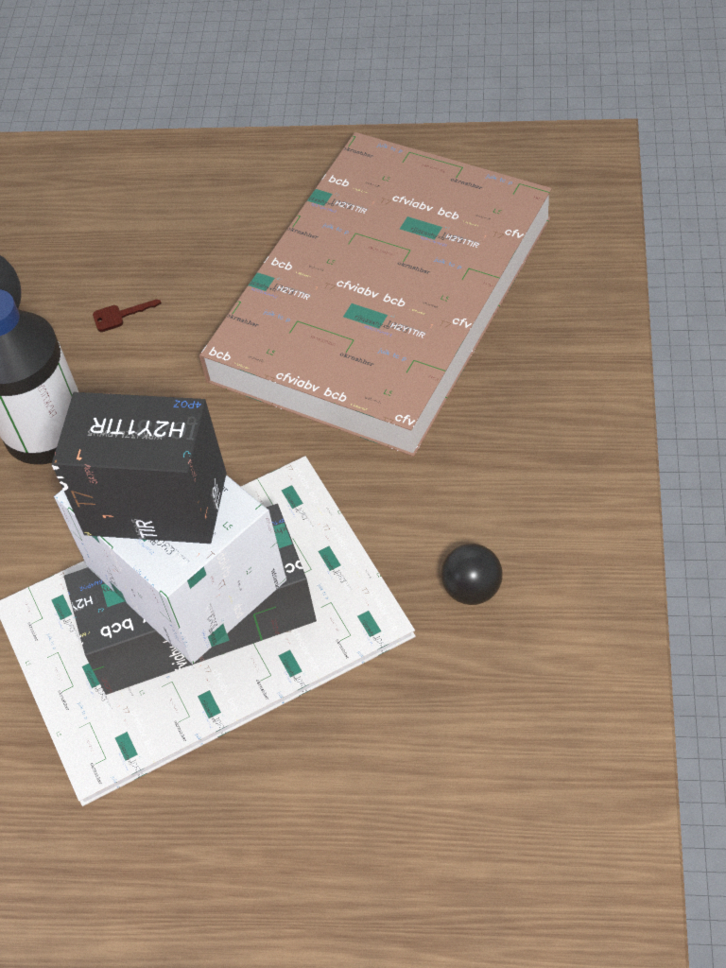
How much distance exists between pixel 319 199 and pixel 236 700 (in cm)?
41.5

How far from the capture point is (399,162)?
1138 mm

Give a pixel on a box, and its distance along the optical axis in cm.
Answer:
(141, 467), 76.2 cm

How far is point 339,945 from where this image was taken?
0.831 m

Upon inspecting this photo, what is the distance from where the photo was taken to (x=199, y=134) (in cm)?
122.2

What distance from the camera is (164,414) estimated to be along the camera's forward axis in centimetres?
78.0

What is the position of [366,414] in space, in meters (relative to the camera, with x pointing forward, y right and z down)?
(1.003, 0.002, -0.048)

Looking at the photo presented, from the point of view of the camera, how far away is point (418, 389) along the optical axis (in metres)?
1.011

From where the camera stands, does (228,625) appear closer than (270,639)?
Yes

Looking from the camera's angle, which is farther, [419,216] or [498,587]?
[419,216]

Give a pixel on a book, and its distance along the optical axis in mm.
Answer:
(379, 291), 1065 mm

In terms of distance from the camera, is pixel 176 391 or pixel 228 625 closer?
pixel 228 625

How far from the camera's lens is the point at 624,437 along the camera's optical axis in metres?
1.012

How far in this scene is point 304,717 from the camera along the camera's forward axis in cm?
91.4

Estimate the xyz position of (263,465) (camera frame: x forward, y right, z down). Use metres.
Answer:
(1.025, -0.070, -0.013)

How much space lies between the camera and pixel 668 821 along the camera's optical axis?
2.808 feet

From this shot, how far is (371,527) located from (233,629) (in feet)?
0.431

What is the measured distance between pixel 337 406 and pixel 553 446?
0.502ft

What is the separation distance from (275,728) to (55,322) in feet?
1.282
